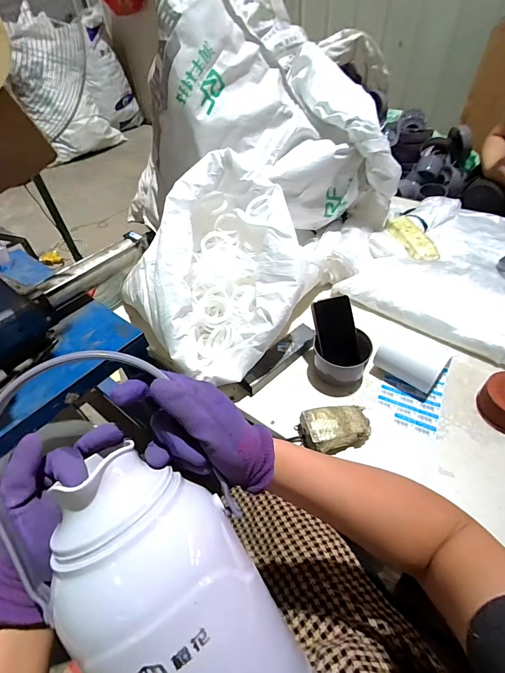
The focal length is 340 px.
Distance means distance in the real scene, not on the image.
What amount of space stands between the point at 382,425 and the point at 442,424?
0.341 feet

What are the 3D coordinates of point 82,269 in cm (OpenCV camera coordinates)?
(-38.2, -15.1, 76.2)

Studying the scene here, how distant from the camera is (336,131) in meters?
0.875

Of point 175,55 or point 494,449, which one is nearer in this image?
point 494,449

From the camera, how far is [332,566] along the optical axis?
1.685ft

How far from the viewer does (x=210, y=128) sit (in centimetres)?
74.2

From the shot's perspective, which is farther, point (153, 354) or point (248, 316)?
point (153, 354)

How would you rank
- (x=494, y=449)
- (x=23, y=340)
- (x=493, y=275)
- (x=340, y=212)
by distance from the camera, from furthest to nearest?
1. (x=340, y=212)
2. (x=493, y=275)
3. (x=23, y=340)
4. (x=494, y=449)

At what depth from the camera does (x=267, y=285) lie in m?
0.645

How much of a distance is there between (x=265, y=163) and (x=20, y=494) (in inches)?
30.59

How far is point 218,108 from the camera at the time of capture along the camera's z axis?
73.9cm

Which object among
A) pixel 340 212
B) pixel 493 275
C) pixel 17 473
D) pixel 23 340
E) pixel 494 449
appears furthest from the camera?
pixel 340 212

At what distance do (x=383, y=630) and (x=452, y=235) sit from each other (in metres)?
0.924

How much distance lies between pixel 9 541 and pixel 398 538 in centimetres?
33.8

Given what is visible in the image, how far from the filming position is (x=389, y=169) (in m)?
0.790

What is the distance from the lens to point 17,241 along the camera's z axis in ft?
6.223

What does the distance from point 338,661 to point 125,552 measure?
1.053 feet

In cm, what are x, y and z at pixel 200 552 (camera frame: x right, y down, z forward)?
(-4.4, 18.2, 28.6)

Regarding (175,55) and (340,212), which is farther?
(340,212)

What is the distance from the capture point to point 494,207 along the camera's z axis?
1100 mm

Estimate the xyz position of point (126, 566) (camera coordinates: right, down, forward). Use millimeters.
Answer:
(-96, 176, 258)

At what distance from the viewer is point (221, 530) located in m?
0.307

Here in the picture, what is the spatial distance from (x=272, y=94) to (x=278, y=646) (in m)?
0.970
